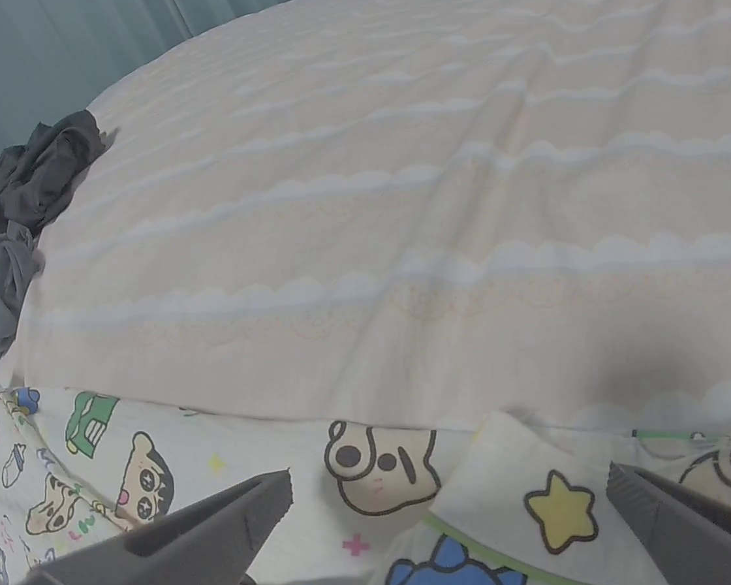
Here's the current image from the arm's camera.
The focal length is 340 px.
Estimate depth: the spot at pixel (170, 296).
Estimated at 0.207m.

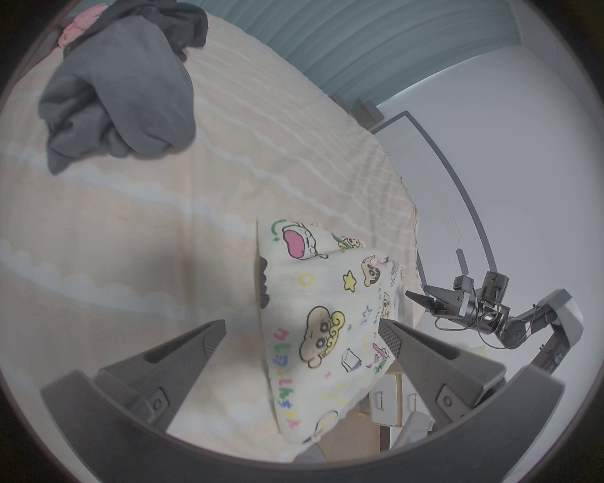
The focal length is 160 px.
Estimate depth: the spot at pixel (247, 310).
Estimated at 0.118m.

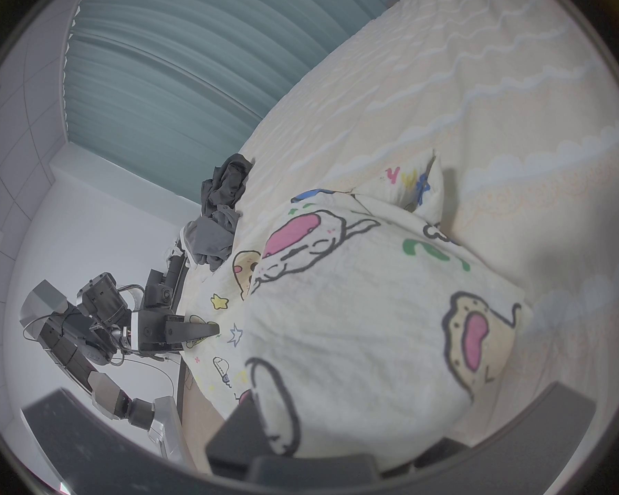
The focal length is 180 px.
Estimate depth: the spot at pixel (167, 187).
Estimated at 1.997m.

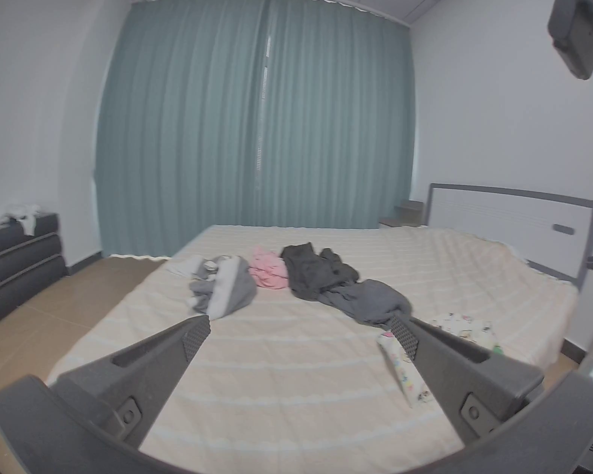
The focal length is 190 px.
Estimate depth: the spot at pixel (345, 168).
Estimated at 1.788m.

